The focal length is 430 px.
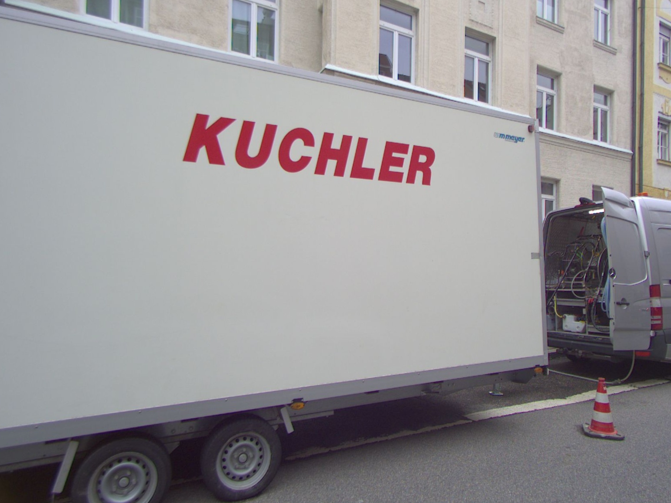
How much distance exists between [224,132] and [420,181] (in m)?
1.58

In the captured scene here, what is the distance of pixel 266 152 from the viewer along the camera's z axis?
299cm

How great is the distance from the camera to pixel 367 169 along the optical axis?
3.33 meters

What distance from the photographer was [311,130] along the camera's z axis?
3147 millimetres

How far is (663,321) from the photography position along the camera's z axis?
5554 millimetres

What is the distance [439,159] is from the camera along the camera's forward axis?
3616 millimetres

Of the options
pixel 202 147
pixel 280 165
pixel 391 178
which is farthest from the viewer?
pixel 391 178

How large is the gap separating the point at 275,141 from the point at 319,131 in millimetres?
352

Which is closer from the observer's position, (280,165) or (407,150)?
(280,165)

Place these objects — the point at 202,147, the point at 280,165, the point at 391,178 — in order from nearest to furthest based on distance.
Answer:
1. the point at 202,147
2. the point at 280,165
3. the point at 391,178

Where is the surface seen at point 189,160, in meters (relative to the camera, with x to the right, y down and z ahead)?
(-0.92, -0.55, 2.78)

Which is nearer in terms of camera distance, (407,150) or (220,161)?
(220,161)

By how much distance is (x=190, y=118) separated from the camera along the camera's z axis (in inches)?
111

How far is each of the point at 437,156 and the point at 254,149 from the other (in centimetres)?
155

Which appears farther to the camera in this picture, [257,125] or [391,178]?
[391,178]

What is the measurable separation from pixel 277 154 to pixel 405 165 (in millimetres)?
1065

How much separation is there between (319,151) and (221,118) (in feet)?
2.32

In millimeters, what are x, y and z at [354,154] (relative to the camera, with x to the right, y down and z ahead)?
(147, -714, 3304)

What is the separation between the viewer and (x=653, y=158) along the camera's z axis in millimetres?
16979

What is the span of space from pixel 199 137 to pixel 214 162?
17 centimetres

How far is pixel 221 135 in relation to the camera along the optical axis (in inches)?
114

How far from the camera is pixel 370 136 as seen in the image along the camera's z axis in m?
3.35

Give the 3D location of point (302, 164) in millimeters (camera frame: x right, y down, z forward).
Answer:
(-236, -598, 3102)
